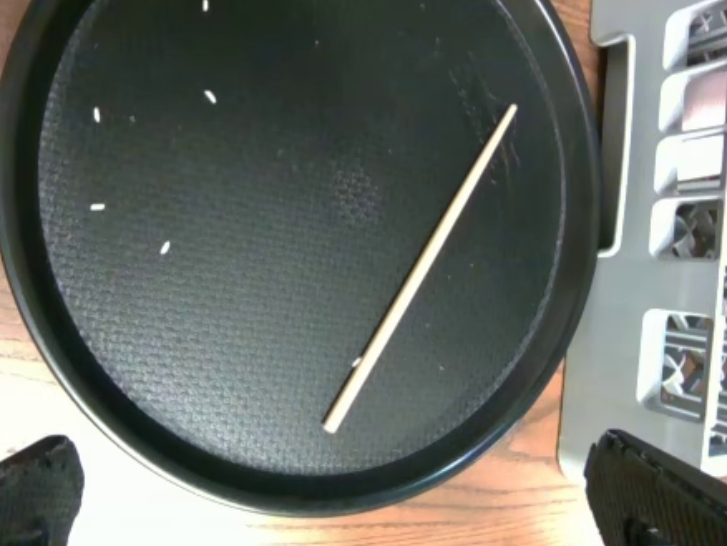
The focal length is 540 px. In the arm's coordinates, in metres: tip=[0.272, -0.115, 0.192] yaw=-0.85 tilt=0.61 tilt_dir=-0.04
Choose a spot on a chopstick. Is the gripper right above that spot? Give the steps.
Chopstick: pixel (425, 261)
Spot straight below the gripper: (164, 325)
Offset right in the image ≈ 0.157 m
Offset up in the image ≈ 0.034 m
Image right, in the arm's axes = (cos(yaw), sin(yaw)) = (cos(-0.85), sin(-0.85)) = (0.660, -0.751)
Image up, in the arm's axes = (-sin(yaw), cos(yaw)) = (0.751, 0.660)
Move = offset right × image right + offset up × image up = 0.157 × (0.660, -0.751) + 0.034 × (0.751, 0.660) = (0.129, -0.095) m
New position = tip + move = (0.272, -0.115) + (0.129, -0.095) = (0.401, -0.210) m
Length of the move = √(0.129² + (-0.095)²) = 0.160 m
Lined up (within 0.02 m)? 0.160 ≥ 0.02, so no
